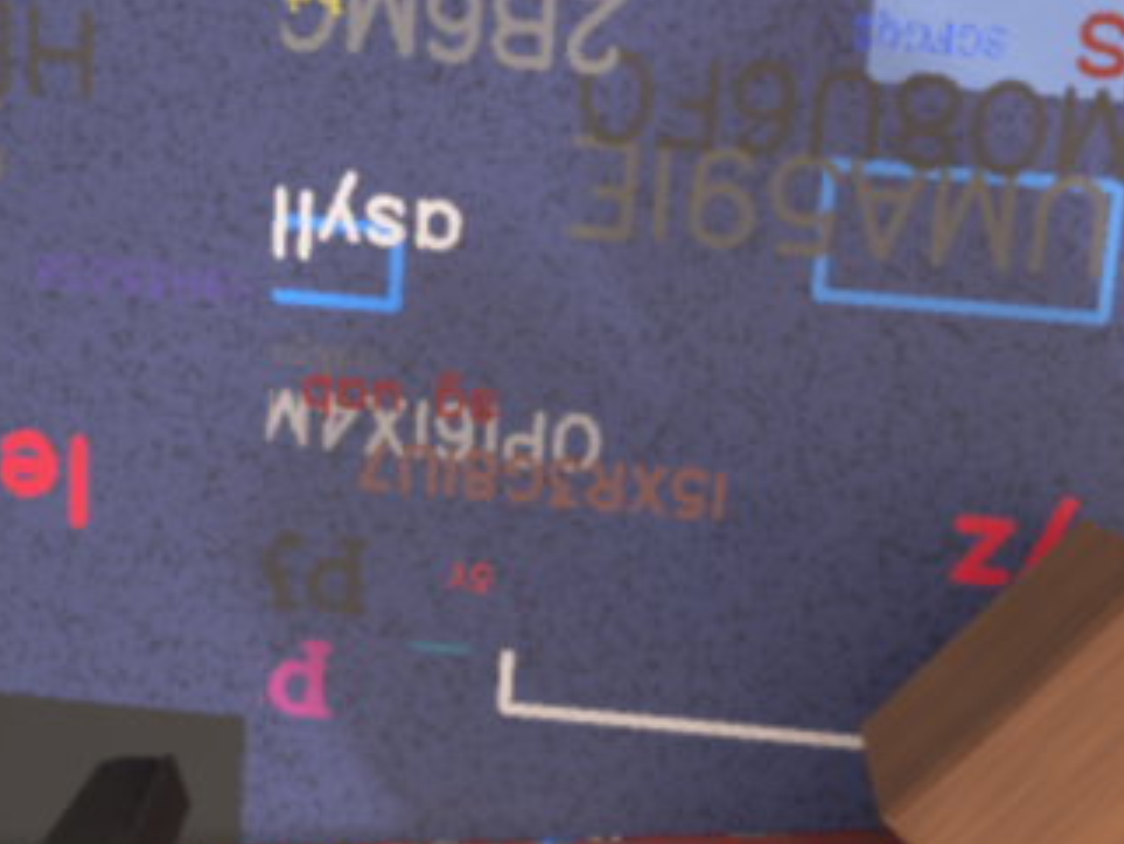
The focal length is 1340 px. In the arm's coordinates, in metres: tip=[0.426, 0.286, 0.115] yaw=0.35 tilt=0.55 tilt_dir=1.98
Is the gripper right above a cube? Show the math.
Cube: at (1111, 786)
Where the gripper would land: (749, 601)
Error right in the image: about 0.047 m
Error up in the image: about -0.014 m
Image right, in the arm's axes = (cos(yaw), sin(yaw)) = (cos(0.35), sin(0.35)) = (0.939, 0.343)
Image up, in the arm's axes = (-sin(yaw), cos(yaw)) = (-0.343, 0.939)
Move = error right * image right + error up * image up = 0.047 * (0.939, 0.343) + (-0.014) * (-0.343, 0.939) = (0.049, 0.003) m
Target = tip + move = (0.426, 0.286) + (0.049, 0.003) = (0.475, 0.289) m
Distance to move = sqrt(0.049^2 + 0.003^2) = 0.049 m
Lined up (within 0.02 m)? 0.049 >= 0.02, so no
